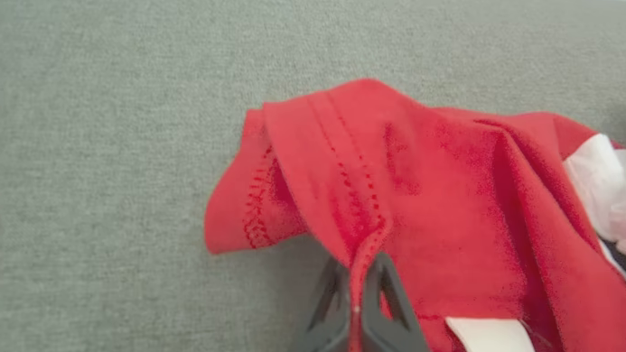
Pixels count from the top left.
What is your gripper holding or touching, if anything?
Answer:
My gripper is pinching a piece of red fabric.
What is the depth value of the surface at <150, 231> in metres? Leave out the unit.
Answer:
0.141
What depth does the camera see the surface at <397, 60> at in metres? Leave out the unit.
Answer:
0.217
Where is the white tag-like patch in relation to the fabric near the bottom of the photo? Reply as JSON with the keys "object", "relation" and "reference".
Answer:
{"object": "white tag-like patch", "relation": "on", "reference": "red fabric"}
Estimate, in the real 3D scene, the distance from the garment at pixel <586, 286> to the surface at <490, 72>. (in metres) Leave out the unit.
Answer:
0.139
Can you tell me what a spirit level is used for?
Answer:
A spirit level is used to check whether a surface is perfectly horizontal or vertical.
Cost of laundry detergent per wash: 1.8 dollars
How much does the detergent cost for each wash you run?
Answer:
1.8 dollars
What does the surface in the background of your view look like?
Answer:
A plain grey, fabric-like surface
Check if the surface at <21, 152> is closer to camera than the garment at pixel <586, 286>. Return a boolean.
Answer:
False
